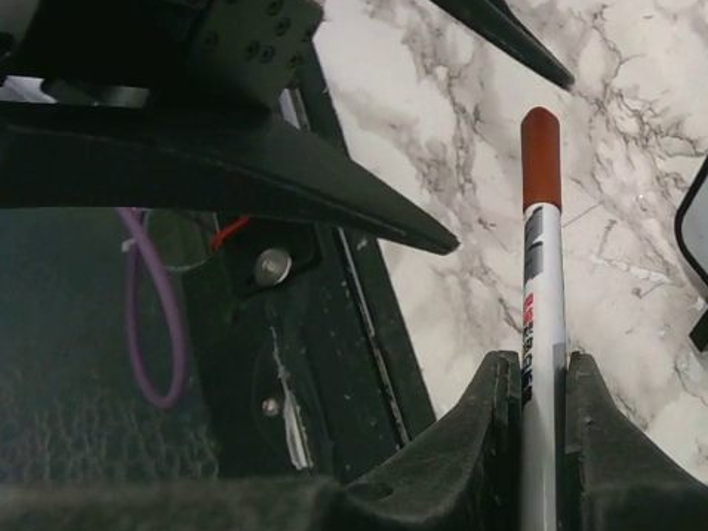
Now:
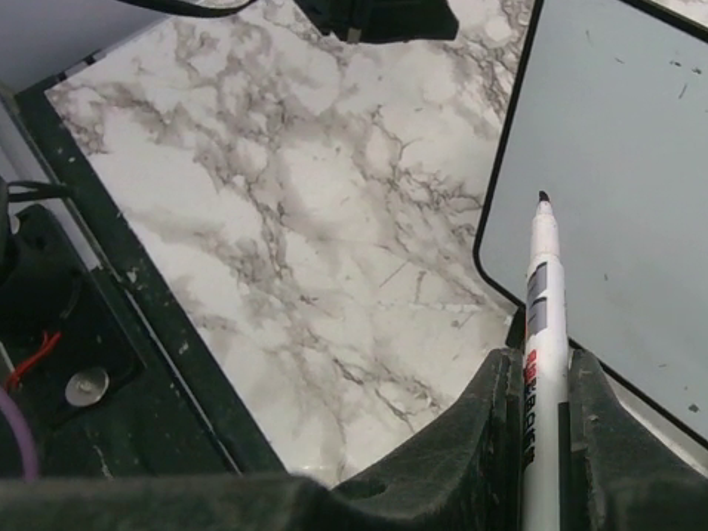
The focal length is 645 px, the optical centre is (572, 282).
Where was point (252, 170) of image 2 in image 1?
[456, 63]
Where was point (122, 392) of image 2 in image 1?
[300, 279]
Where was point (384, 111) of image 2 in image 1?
[608, 13]
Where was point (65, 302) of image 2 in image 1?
[265, 175]
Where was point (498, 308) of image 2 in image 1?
[690, 285]
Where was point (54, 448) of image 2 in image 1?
[240, 320]
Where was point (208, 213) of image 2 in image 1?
[405, 104]
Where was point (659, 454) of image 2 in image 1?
on the gripper
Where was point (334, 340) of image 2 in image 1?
[503, 277]
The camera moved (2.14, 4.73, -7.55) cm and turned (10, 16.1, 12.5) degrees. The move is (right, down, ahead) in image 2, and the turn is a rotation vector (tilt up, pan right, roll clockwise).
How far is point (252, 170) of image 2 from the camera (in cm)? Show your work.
In image 1: (456, 63)
Lens distortion: small
With the camera's turn undone = (456, 63) rotated by (-10, -16.1, -12.5) degrees = (227, 219)
Shift in y = 219 − 170 = 49 px
Pixels from centre = 219 − 282 = -63 px
Depth = (focal length × move down − pixels from centre × move ahead) ÷ shift = (645 × 4.73 − (-63) × (-7.55)) ÷ 49 = (3050.85 − 475.65) ÷ 49 = 2575.2 ÷ 49 = 52.6 cm
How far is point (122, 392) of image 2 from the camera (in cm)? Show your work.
In image 1: (300, 279)
Lens distortion: small
With the camera's turn undone = (300, 279) rotated by (-10, -16.1, -12.5) degrees = (62, 498)
Shift in y = 498 − 392 = 106 px
Pixels from centre = 498 − 282 = 216 px
Depth = (focal length × move down − pixels from centre × move ahead) ÷ shift = (645 × 4.73 − 216 × (-7.55)) ÷ 106 = (3050.85 − (-1630.8)) ÷ 106 = 4681.65 ÷ 106 = 44.2 cm
